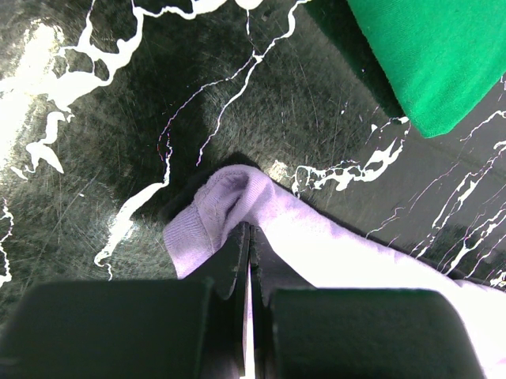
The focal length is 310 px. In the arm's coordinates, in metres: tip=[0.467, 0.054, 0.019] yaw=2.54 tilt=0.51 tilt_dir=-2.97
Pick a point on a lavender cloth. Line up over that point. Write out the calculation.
Lavender cloth: at (329, 256)
Where the gripper would land: (246, 225)
Error right in the image ~ 0.047 m
Error up in the image ~ -0.028 m
Image right, in the arm's axes = (cos(yaw), sin(yaw)) = (cos(2.54), sin(2.54)) = (-0.824, 0.566)
Image up, in the arm's axes = (-sin(yaw), cos(yaw)) = (-0.566, -0.824)
Move = error right * image right + error up * image up = 0.047 * (-0.824, 0.566) + (-0.028) * (-0.566, -0.824) = (-0.023, 0.050) m
New position = tip + move = (0.467, 0.054) + (-0.023, 0.050) = (0.444, 0.104) m
Length of the move = sqrt((-0.023)**2 + 0.050**2) = 0.055 m
Lined up to begin with (within 0.02 m)? 0.055 >= 0.02, so no
